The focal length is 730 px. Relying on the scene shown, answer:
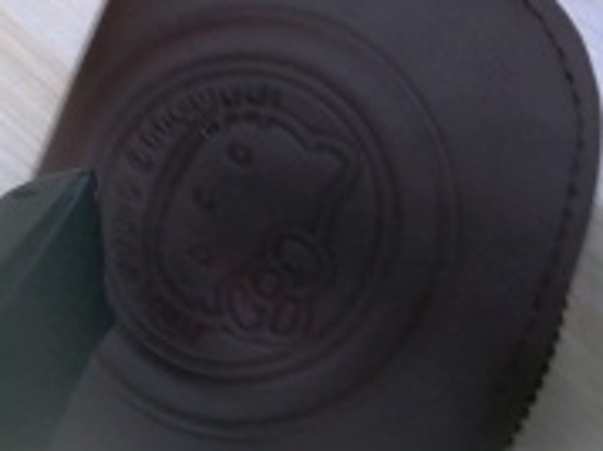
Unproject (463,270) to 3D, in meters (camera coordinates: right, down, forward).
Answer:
(0.023, 0.006, 0.103)

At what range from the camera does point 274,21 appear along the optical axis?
109 mm

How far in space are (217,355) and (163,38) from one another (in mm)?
50

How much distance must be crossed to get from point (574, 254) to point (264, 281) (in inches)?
1.74

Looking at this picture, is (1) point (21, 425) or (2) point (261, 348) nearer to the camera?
(1) point (21, 425)

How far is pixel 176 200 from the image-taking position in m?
0.113

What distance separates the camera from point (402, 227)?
0.105 meters

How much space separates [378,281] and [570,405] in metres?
0.045

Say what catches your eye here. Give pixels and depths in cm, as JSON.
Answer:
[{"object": "brown round-edged leather pouch", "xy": [335, 217], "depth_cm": 10.7}]

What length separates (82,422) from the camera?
0.120 metres

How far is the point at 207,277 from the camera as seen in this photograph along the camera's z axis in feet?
0.369

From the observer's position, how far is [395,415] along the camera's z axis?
0.348 ft

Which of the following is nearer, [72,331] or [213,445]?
[72,331]

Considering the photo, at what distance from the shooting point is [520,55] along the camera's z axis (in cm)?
10.1

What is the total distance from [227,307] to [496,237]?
0.134 feet

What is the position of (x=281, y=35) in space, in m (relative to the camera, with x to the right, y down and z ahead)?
(-0.003, -0.029, 0.109)

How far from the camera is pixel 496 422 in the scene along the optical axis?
10.5cm

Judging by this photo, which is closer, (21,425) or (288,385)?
(21,425)
